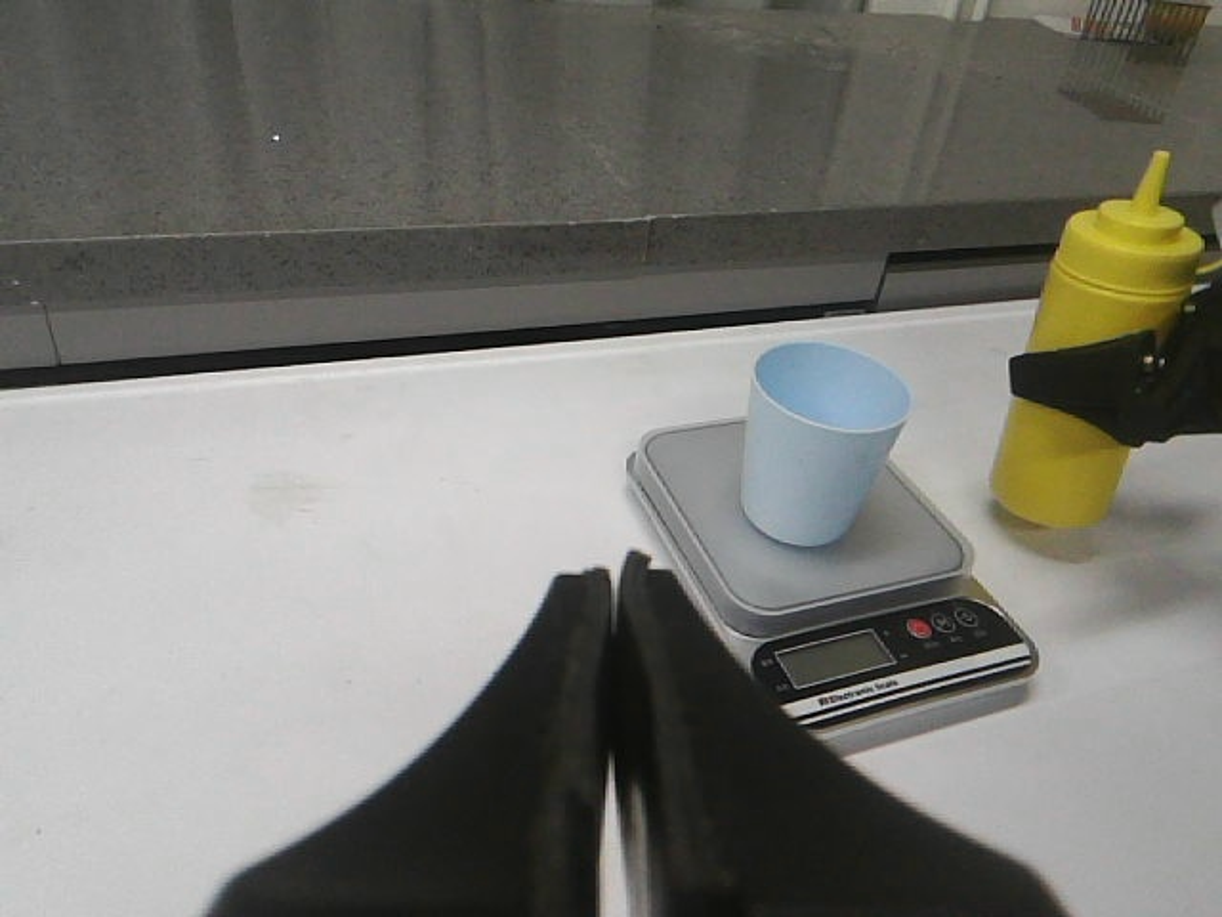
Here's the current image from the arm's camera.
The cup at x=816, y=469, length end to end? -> 10.0 centimeters.
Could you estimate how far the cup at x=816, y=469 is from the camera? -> 42.9 centimeters.
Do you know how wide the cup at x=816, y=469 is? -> 6.5 centimeters.
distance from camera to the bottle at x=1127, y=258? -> 43.5 centimeters.
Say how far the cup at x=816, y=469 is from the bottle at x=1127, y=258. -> 17.3 centimeters.
